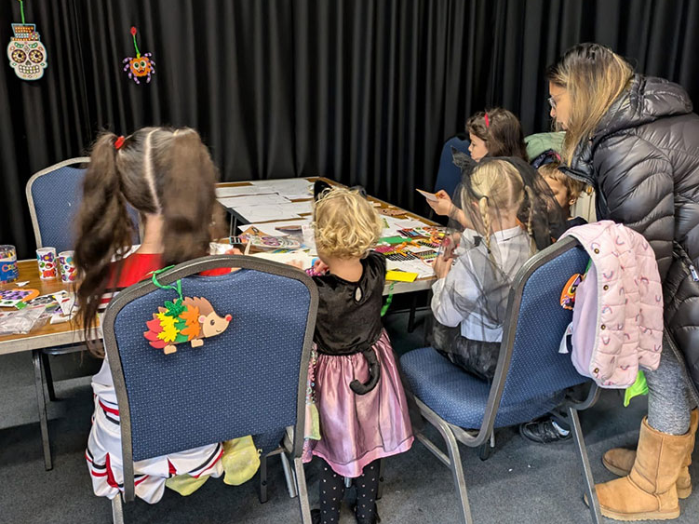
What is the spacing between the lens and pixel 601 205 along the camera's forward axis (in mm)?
1852

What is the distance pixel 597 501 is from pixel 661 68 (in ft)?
8.19

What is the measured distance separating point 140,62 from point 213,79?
362 millimetres

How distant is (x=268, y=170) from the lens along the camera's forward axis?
3.56 m

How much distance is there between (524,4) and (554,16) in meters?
0.20

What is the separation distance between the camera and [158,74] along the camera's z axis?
3.24 meters

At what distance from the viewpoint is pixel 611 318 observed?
1514 mm

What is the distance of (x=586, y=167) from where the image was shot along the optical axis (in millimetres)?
1861

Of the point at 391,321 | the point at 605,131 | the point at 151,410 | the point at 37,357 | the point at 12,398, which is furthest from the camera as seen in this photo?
the point at 391,321

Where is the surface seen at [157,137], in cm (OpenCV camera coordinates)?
(-44, -29, 151)

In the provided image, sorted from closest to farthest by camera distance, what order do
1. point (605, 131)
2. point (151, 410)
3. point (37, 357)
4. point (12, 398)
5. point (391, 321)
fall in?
point (151, 410) → point (605, 131) → point (37, 357) → point (12, 398) → point (391, 321)

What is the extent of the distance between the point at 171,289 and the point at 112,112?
2.21 meters

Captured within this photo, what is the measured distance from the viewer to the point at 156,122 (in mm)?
3270

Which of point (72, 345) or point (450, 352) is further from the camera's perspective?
point (72, 345)

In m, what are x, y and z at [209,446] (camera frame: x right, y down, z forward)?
(-0.33, 0.44, 1.56)

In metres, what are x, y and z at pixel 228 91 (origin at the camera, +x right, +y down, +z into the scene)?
(-0.62, -0.87, 3.37)

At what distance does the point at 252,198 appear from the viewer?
9.97 ft

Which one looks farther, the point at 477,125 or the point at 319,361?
the point at 477,125

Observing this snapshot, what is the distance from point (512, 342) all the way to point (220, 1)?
251 cm

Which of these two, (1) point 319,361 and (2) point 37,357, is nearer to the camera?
(1) point 319,361

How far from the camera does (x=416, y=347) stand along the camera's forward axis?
322 centimetres

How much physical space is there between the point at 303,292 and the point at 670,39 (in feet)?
9.67

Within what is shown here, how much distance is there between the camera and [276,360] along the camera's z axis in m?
1.45
